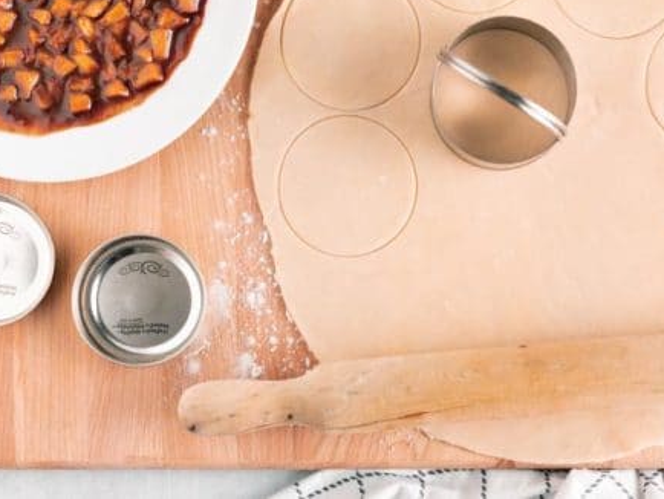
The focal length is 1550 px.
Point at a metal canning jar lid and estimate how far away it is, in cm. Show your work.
Position in the image: (138, 300)
Opposite edges: (74, 309), (202, 291)
Size in the image = √((202 - 74)² + (309 - 291)²) = 129 px
Physical size ≈ 7.1 cm
Depth = focal length · physical size / size in the image = 1550 · 7.1 / 129 = 85.3 cm
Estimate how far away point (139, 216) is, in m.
0.85
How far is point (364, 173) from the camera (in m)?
0.85
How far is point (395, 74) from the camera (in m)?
0.85
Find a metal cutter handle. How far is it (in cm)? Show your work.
Position in the image: (504, 92)
Opposite edges: (438, 52), (565, 132)
Size in the image = √((565 - 438)² + (132 - 52)²) = 150 px
Physical size ≈ 7.7 cm
Depth = focal length · physical size / size in the image = 1550 · 7.7 / 150 = 79.6 cm
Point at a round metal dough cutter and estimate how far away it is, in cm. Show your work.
Position in the image: (504, 92)
Opposite edges: (468, 161), (537, 23)
Size in the image = √((537 - 468)² + (161 - 23)²) = 154 px
Physical size ≈ 8.3 cm
Depth = focal length · physical size / size in the image = 1550 · 8.3 / 154 = 83.5 cm
